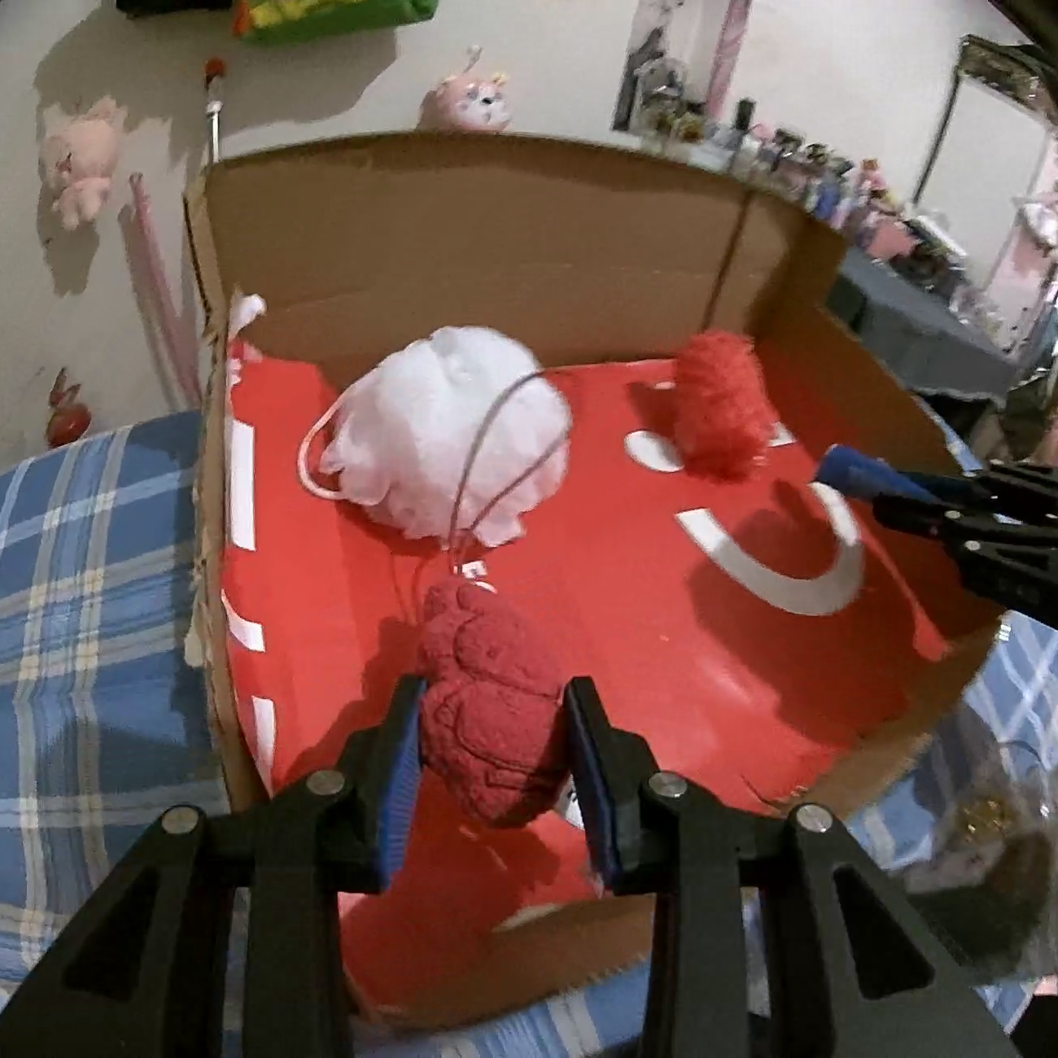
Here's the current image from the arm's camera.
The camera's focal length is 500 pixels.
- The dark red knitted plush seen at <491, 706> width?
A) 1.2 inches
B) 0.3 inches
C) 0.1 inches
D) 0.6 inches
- A) 1.2 inches
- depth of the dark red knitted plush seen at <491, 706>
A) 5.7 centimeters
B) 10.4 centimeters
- B) 10.4 centimeters
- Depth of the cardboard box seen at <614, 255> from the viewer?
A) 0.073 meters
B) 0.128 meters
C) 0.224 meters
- C) 0.224 meters
